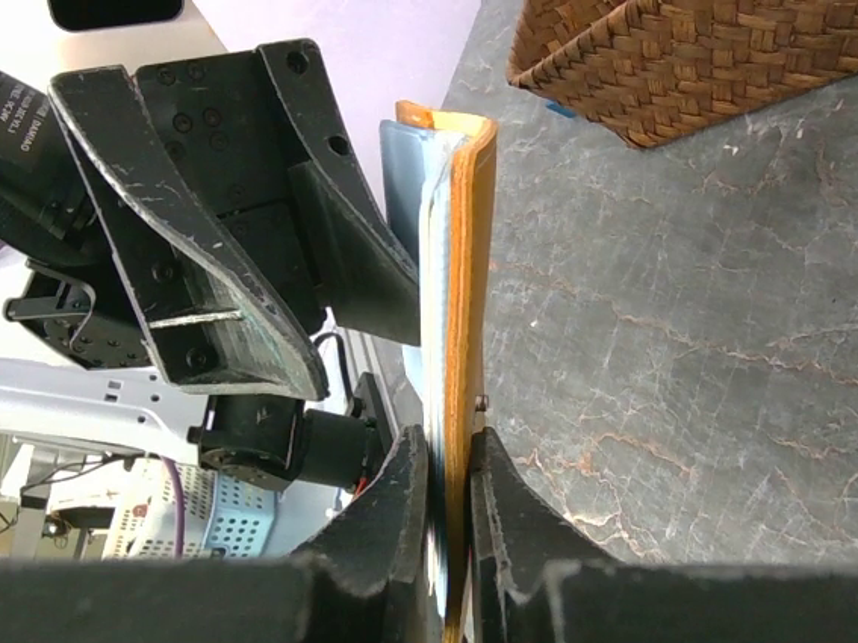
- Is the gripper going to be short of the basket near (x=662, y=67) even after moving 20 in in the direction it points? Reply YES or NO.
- NO.
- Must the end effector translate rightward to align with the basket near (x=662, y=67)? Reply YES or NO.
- YES.
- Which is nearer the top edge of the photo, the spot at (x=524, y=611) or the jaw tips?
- The jaw tips.
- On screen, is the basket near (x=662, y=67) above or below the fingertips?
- Above.
